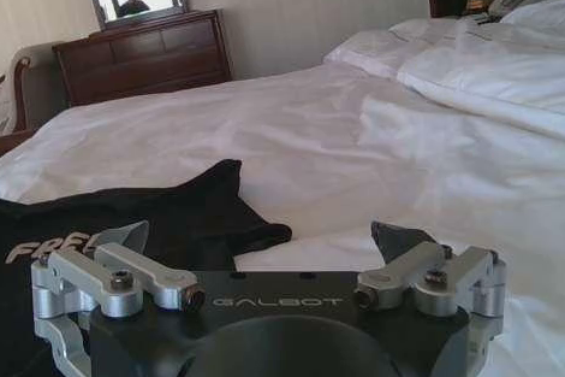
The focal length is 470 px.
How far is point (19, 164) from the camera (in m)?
1.161
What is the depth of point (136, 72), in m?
3.260
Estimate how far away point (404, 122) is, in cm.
82.1
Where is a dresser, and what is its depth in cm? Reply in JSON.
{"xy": [170, 53], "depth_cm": 322.5}
